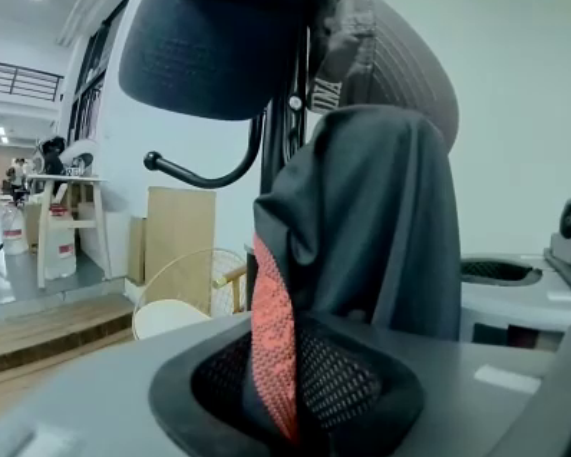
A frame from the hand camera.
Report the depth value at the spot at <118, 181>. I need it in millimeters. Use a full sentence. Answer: Seen from the camera, the spot at <118, 181> lies at a depth of 1517 mm.
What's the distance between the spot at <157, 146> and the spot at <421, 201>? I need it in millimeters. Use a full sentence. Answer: The Euclidean distance from the spot at <157, 146> to the spot at <421, 201> measures 1569 mm.
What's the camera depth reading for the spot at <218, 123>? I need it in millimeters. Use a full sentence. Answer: Measured from the camera, the spot at <218, 123> is 1002 mm away.
